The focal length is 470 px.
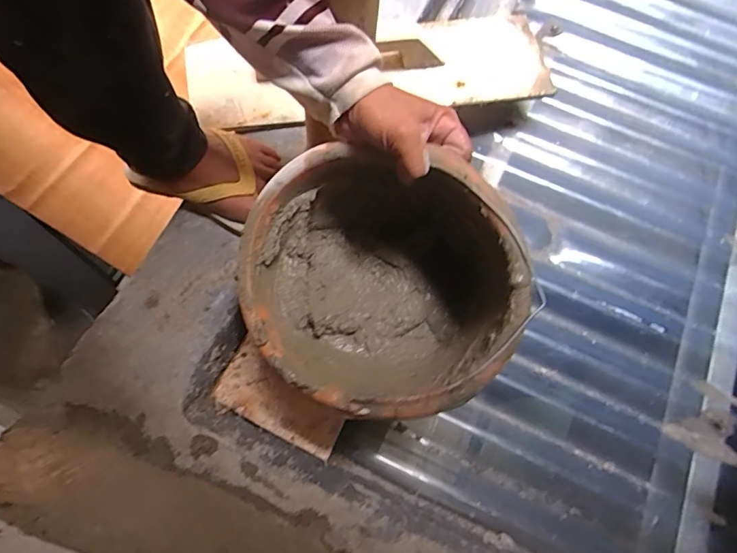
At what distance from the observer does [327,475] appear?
501mm

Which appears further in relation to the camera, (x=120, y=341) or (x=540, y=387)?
(x=540, y=387)

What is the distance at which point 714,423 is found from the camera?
57.6cm

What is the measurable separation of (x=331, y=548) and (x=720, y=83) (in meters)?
0.895

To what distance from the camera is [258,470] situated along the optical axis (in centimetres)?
46.5

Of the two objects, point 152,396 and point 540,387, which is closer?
point 152,396

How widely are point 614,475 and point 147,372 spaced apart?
540 millimetres

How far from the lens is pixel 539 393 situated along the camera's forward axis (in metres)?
0.580

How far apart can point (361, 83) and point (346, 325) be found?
9.29 inches

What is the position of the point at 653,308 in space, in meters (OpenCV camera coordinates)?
(0.378, 0.042, 0.628)

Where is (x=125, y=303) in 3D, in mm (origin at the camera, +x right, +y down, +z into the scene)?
(-268, 29, 507)

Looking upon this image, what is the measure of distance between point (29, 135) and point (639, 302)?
36.36 inches

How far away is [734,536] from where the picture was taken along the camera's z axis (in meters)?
0.533

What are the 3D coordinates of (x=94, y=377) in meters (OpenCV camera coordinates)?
(-0.282, 0.104, 0.472)

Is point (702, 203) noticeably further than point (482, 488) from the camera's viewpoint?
Yes

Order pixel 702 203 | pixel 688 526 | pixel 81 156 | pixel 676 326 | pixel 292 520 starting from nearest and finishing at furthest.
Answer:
pixel 292 520
pixel 688 526
pixel 676 326
pixel 702 203
pixel 81 156

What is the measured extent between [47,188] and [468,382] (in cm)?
74.7

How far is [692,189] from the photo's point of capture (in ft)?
2.276

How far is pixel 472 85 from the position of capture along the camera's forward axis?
0.645 metres

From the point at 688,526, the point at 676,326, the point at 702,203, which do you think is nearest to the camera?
the point at 688,526

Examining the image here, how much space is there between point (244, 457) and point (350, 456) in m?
0.121

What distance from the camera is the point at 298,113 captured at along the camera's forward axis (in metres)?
0.595

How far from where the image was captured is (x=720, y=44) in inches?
30.73
